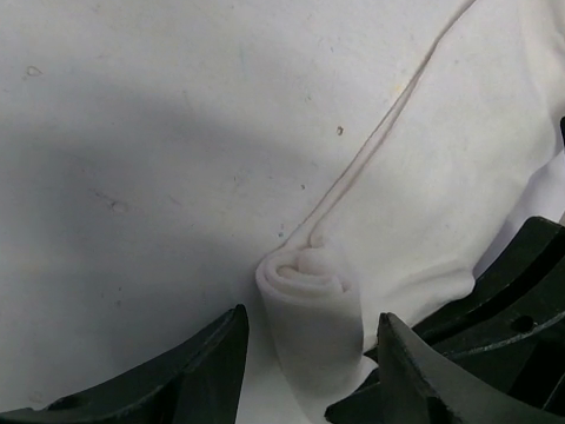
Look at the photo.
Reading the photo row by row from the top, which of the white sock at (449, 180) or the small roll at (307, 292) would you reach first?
The white sock.
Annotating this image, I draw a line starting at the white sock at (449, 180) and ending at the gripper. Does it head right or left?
Left.
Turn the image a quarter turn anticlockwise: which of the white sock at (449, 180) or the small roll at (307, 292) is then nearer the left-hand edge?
The white sock.
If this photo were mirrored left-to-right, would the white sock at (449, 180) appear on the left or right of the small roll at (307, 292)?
Left.
